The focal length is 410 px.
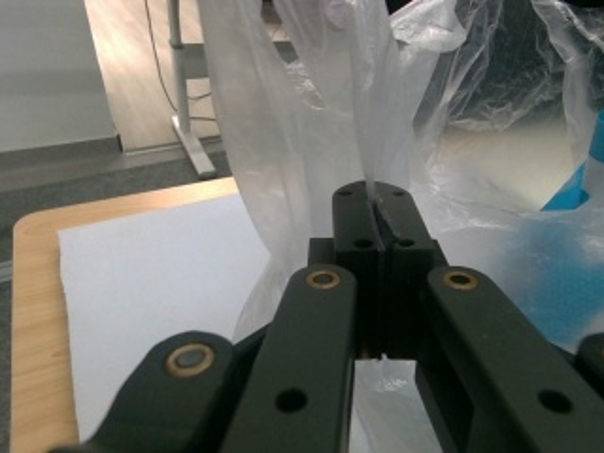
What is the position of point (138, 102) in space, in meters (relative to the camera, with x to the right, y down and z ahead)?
(-0.796, -0.608, 2.089)

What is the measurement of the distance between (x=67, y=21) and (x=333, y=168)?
1600 millimetres

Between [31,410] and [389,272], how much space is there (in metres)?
0.339

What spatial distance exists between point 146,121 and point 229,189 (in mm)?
1624

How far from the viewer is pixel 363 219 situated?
9.8 centimetres

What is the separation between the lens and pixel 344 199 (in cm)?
11.5

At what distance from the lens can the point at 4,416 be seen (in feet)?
2.988

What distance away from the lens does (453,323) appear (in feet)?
0.206

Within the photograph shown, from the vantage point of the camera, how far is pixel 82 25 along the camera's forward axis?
4.689 ft

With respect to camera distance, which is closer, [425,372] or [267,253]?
[425,372]

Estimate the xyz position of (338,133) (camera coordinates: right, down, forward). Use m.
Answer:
(0.014, -0.035, 0.153)

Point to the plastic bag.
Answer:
(542, 170)

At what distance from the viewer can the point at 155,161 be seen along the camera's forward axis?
1.714 metres

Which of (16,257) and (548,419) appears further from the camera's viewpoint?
(16,257)

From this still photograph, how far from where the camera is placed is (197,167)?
5.482 ft

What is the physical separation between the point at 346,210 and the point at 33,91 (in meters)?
1.711

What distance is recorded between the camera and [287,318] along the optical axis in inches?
2.63

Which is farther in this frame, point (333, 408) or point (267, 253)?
point (267, 253)
